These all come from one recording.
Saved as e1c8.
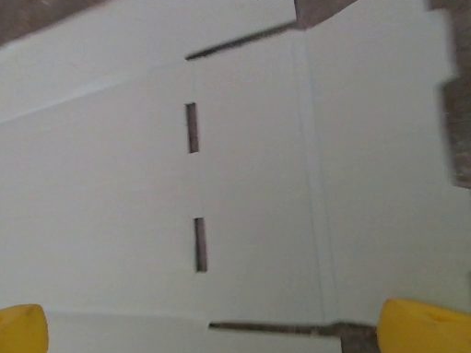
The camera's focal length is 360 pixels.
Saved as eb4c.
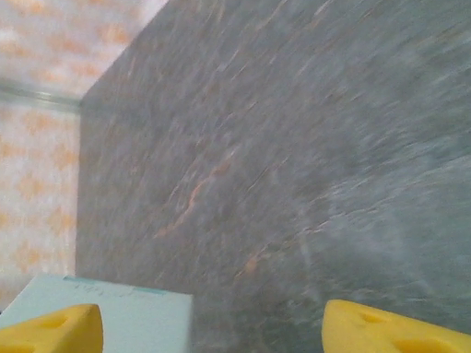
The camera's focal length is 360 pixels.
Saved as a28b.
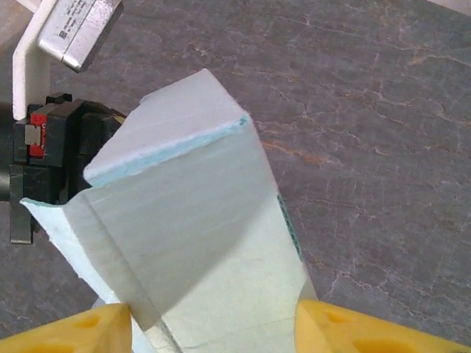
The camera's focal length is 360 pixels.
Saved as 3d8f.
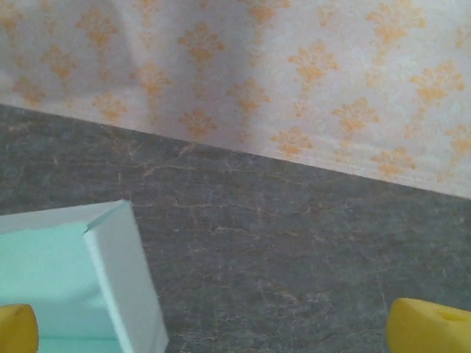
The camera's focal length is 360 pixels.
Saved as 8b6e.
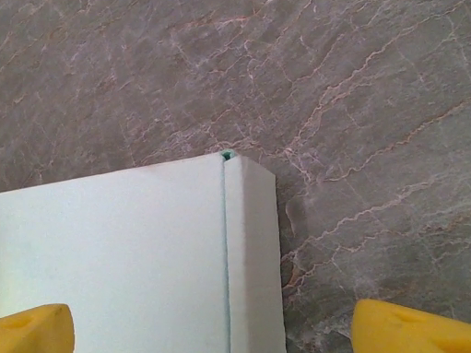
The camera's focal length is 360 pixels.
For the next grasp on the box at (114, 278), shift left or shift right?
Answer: Left, that's it.
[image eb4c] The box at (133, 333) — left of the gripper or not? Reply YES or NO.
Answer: YES
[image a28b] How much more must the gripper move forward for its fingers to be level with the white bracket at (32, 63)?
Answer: Looks like 11.5 cm.
